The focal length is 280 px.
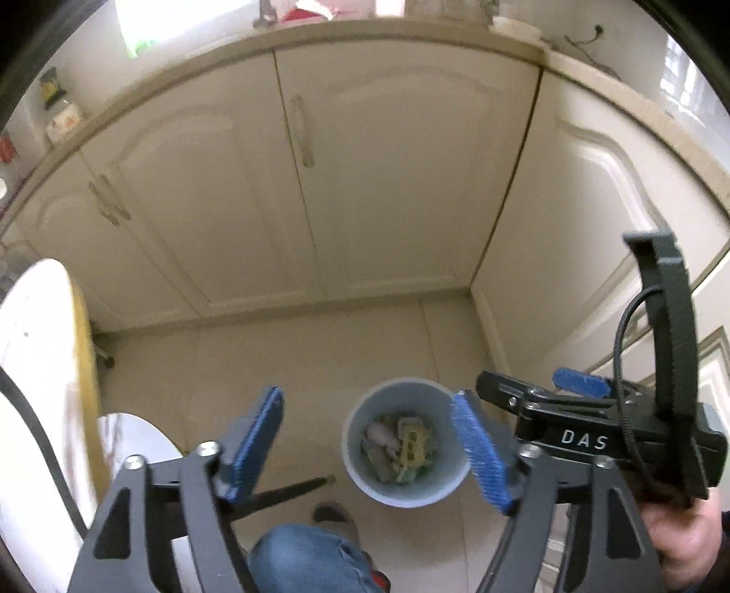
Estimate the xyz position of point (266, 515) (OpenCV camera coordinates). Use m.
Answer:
(-0.258, 0.508, 0.608)

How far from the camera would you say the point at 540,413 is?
103 mm

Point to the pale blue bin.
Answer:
(404, 495)

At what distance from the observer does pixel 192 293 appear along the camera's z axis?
71.4 cm

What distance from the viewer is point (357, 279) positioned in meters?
0.735

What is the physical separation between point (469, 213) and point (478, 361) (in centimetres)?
42.6

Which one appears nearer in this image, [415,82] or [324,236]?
[415,82]

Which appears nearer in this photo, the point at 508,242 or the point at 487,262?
the point at 508,242

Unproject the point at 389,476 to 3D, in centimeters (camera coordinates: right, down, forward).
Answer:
(5.4, 36.1, 60.5)

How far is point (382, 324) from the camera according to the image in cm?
86.5

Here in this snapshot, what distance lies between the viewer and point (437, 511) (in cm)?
60.9

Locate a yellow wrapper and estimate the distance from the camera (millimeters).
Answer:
(413, 449), 624 millimeters

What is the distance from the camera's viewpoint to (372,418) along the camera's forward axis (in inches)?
24.56

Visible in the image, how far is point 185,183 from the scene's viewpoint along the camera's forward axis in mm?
425

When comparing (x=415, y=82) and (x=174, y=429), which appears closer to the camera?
(x=415, y=82)

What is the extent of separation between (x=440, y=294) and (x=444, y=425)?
44.0 centimetres

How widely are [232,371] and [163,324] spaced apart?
0.330 metres

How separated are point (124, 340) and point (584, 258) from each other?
1385mm

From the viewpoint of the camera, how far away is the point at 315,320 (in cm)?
87.7
